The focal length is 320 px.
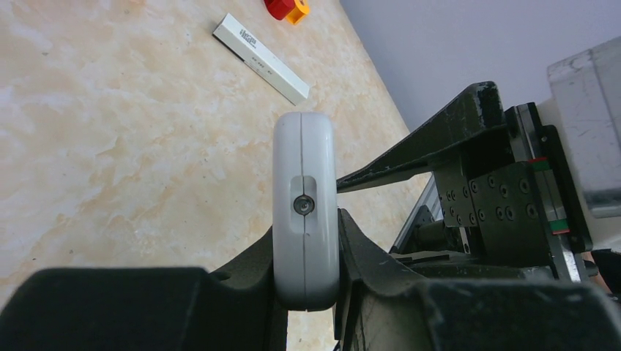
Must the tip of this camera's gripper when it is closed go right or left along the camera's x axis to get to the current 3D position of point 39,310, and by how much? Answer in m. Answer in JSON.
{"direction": "left", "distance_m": 0.027}

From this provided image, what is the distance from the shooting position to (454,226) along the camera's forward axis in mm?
192

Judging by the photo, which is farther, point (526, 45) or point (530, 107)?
point (526, 45)

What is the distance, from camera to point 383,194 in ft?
1.919

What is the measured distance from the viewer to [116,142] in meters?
0.274

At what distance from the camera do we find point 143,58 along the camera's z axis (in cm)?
32.2

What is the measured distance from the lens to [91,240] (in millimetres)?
237

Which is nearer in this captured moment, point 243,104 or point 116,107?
point 116,107

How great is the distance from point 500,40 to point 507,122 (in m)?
0.683

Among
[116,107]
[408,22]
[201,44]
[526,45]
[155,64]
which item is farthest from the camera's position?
[408,22]

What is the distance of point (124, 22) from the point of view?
0.320m

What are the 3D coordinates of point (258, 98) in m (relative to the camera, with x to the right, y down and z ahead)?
(-0.077, -0.105, 0.429)

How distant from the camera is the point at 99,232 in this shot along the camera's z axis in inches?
9.54

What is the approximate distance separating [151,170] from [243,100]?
0.524 ft

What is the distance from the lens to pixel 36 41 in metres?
0.256

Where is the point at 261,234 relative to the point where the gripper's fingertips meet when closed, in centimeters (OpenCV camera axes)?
(-6.1, 4.7, 20.6)

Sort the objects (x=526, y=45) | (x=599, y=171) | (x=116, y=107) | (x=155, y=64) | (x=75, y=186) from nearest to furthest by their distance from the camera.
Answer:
(x=599, y=171) < (x=75, y=186) < (x=116, y=107) < (x=155, y=64) < (x=526, y=45)

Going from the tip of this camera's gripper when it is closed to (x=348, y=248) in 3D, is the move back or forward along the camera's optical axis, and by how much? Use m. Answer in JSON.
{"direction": "back", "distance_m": 0.051}

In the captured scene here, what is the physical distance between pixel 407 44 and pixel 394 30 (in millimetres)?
49

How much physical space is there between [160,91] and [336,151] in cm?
28.1

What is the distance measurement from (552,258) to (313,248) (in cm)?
9.7

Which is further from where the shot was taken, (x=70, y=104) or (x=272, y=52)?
(x=272, y=52)

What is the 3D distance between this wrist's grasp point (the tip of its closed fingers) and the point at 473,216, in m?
0.085

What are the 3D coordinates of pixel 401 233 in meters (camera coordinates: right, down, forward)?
(0.157, 0.107, 0.580)

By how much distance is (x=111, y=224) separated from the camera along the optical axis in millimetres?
251

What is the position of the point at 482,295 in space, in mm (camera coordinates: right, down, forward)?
(17, 12, 32)

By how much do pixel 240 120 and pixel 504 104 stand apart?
24.73 inches
